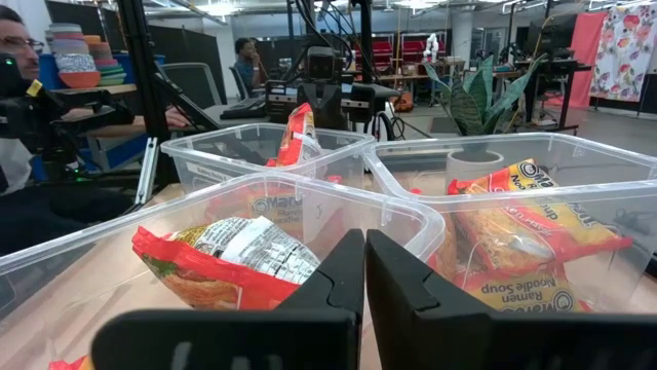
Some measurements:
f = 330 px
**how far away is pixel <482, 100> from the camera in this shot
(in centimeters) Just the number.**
55.7

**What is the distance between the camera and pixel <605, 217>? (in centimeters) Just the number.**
26.4

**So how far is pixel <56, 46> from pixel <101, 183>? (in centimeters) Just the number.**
148.5

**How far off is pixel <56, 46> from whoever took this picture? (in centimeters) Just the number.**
171.9

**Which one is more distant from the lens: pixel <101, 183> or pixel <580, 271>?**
pixel <101, 183>

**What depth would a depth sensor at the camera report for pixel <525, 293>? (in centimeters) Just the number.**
29.4

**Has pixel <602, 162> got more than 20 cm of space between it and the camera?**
Yes.

